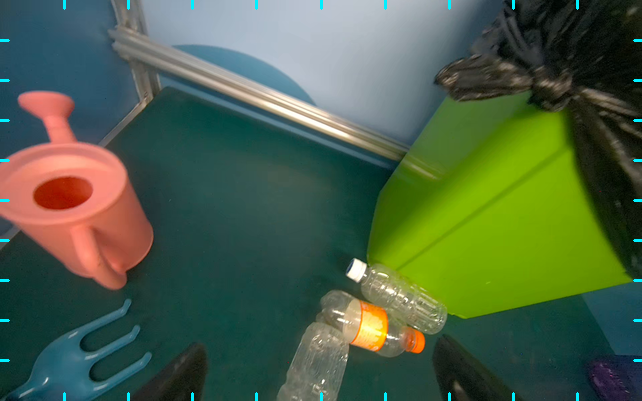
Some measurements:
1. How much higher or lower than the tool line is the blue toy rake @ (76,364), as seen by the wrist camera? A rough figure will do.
Down 14 centimetres.
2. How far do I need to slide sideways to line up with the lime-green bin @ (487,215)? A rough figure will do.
Right 19 centimetres.
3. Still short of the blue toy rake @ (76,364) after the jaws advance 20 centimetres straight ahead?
Nope.
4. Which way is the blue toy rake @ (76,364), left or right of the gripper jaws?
Left.
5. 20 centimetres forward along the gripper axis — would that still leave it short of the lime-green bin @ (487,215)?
Nope.
